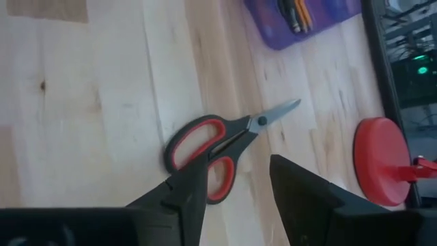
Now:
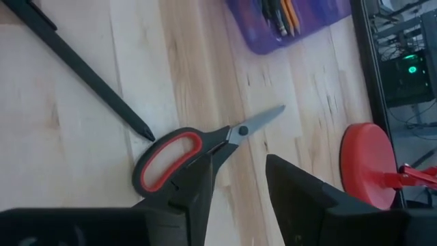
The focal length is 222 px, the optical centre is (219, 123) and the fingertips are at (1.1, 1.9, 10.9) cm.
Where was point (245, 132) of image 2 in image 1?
[264, 122]
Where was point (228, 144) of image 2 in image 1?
[248, 133]
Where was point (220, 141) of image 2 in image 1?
[241, 130]
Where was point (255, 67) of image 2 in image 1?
[271, 63]
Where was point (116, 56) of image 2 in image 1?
[147, 51]
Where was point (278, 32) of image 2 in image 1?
[292, 29]
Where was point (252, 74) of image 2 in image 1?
[268, 68]
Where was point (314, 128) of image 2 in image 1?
[328, 121]
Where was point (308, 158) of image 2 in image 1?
[323, 150]
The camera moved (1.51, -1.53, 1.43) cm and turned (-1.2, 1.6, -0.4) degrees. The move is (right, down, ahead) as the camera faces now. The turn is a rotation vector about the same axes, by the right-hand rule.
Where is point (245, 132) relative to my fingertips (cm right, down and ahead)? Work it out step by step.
Match in image 1: (264, 122)
Lens distortion: small
Without the rotation = (264, 122) rotated by (1.2, -1.6, 0.4) degrees = (258, 118)
Shift in y = 118 - 132 = -14 px
Pixels from centre = 118 - 123 = -5 px
Depth = (focal length × move down - pixels from centre × move ahead) / shift = (222 × (-1.53) - (-5) × 1.43) / (-14) = (-339.66 - (-7.15)) / (-14) = -332.51 / (-14) = 23.8 cm
Right of the camera = (x - centre x) × depth / focal length = (245 - 219) × 23.8 / 222 = 2.8 cm
Down from the camera = (y - centre y) × depth / focal length = (132 - 123) × 23.8 / 222 = 1.0 cm
From the fingertips = (right, down, depth) - fingertips = (2.8, 1.0, 23.8) - (1.1, 1.9, 10.9) = (1.7, -0.9, 12.9) cm
Between the fingers? no
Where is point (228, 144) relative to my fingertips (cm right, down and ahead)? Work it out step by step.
Match in image 1: (248, 133)
Lens distortion: small
Without the rotation = (248, 133) rotated by (1.2, -1.6, 0.4) degrees = (242, 128)
Shift in y = 128 - 144 = -16 px
Pixels from centre = 128 - 123 = 5 px
Depth = (focal length × move down - pixels from centre × move ahead) / shift = (222 × (-1.53) - 5 × 1.43) / (-16) = (-339.66 - 7.15) / (-16) = -346.81 / (-16) = 21.7 cm
Right of the camera = (x - centre x) × depth / focal length = (228 - 219) × 21.7 / 222 = 0.9 cm
Down from the camera = (y - centre y) × depth / focal length = (144 - 123) × 21.7 / 222 = 2.1 cm
From the fingertips = (right, down, depth) - fingertips = (0.9, 2.1, 21.7) - (1.1, 1.9, 10.9) = (-0.2, 0.2, 10.8) cm
Between the fingers? no
